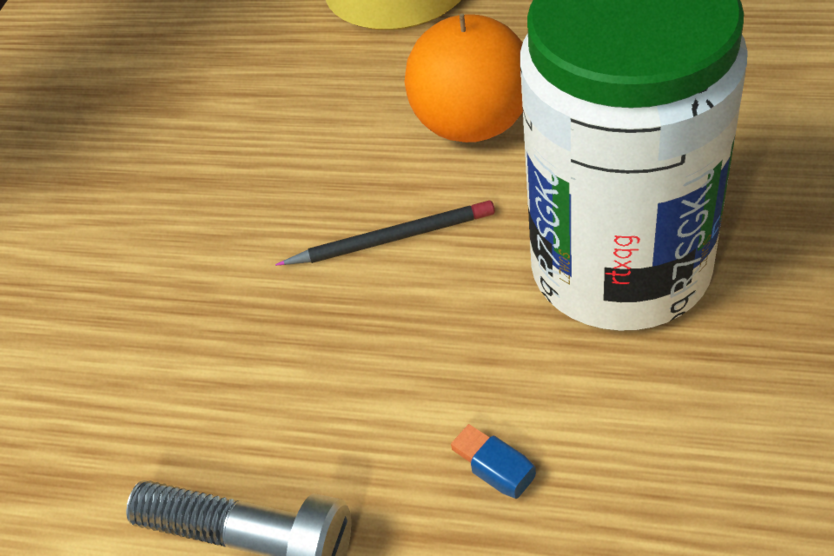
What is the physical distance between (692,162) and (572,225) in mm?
59

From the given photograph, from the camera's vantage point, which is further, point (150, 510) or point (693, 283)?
point (693, 283)

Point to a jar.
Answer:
(629,151)

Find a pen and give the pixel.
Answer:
(393,234)

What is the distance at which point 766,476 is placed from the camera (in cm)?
42.4

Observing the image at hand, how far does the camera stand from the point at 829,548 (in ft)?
1.31

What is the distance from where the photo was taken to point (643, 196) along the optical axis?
0.40 m

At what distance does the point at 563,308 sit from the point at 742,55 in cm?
14.7

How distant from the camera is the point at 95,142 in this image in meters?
0.61

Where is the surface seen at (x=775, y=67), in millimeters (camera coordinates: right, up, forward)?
(207, 122, 583)

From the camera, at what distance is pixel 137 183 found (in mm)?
586

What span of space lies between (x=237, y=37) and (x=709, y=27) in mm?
374

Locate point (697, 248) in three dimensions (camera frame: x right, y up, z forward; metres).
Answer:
(0.122, 0.013, 0.440)

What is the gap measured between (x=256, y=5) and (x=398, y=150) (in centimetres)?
18.4

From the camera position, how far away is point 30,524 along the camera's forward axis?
0.45m

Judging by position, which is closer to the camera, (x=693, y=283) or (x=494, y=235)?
(x=693, y=283)

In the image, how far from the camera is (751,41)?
23.60 inches

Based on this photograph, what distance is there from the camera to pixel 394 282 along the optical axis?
0.52 metres

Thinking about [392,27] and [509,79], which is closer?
[509,79]
